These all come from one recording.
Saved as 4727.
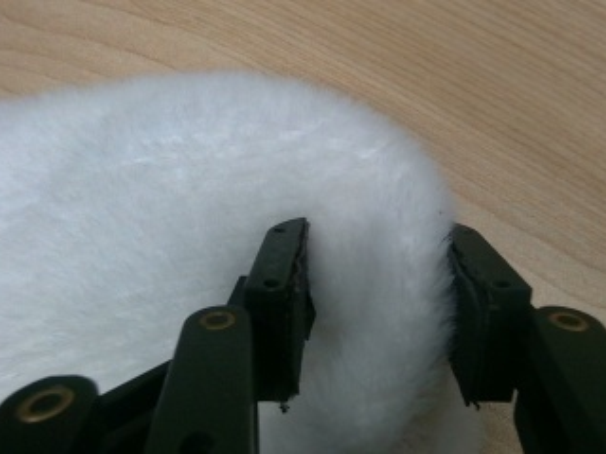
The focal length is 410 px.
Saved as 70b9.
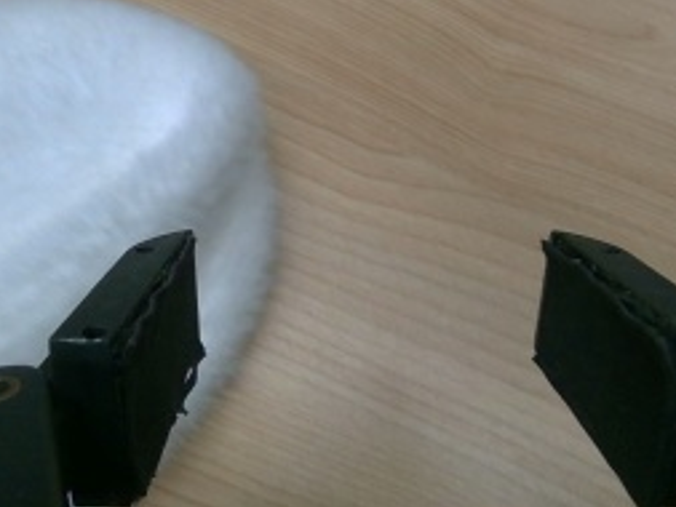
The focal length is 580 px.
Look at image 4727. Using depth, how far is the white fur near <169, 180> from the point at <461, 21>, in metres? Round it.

about 0.10 m

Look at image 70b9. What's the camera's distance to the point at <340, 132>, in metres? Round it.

about 0.19 m

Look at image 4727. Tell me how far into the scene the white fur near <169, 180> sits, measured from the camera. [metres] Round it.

about 0.10 m

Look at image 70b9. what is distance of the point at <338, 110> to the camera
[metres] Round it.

about 0.19 m

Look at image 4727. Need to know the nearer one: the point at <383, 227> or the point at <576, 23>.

the point at <383, 227>

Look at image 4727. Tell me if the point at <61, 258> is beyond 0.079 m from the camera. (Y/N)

Y

